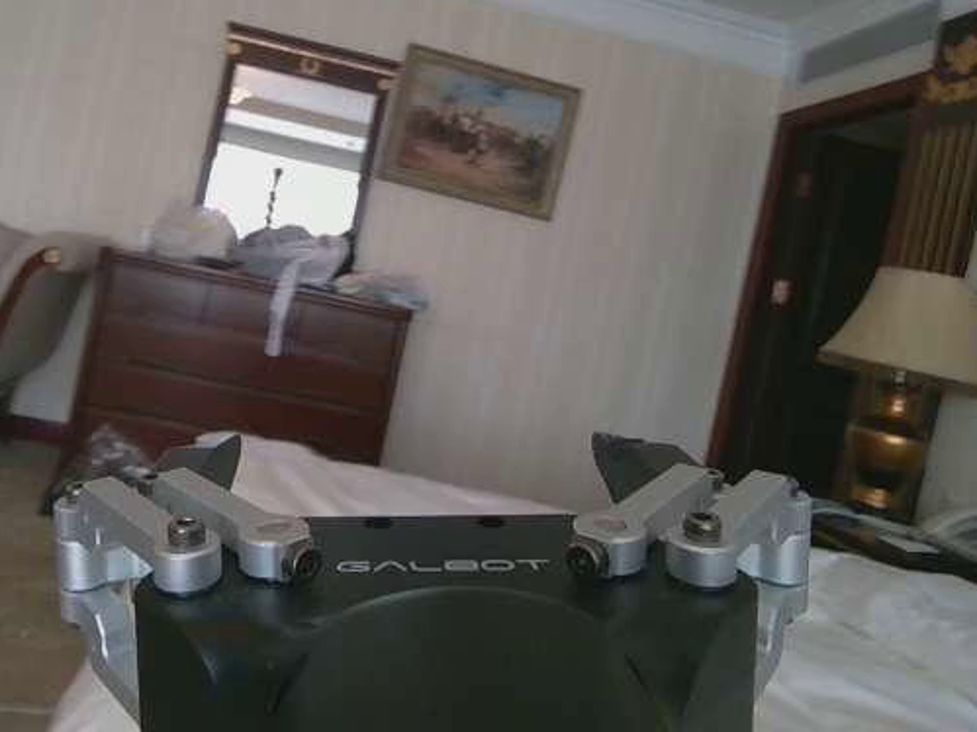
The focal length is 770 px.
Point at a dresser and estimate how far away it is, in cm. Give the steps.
Location: (241, 349)
Edge pixels: (83, 357), (388, 413)
Apparent size = √((388 − 83)² + (413 − 357)²) = 310 px
True size ≈ 114.4 cm
Distance from the camera = focal length × true size ÷ apparent size = 770 × 114.4 ÷ 310 = 284.2 cm
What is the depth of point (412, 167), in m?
3.40
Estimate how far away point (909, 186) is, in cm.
269.5
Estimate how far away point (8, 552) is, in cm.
217.9
